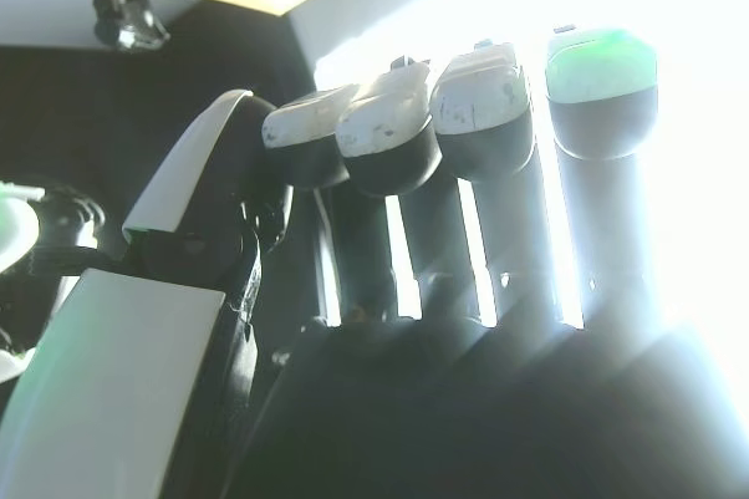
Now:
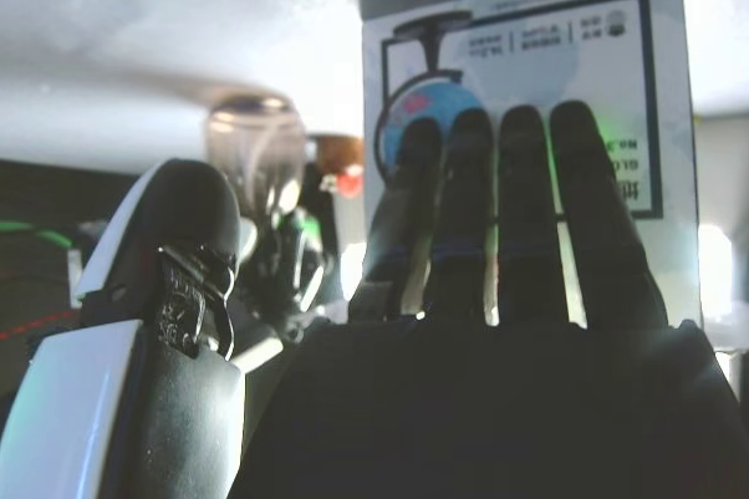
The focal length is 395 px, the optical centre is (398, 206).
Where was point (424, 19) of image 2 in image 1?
out of view
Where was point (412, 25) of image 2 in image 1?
out of view
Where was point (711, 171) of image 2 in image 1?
out of view
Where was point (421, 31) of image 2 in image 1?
out of view
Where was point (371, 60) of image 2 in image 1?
out of view
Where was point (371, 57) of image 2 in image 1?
out of view
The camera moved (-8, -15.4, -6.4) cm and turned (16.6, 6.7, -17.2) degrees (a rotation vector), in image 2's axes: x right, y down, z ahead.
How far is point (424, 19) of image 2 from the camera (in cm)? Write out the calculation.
Match in image 1: out of view, so can't triangulate
Depth by eye ≈ 19.2 cm
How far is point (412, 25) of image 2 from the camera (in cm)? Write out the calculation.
Match in image 1: out of view, so can't triangulate
Depth by eye ≈ 19.4 cm
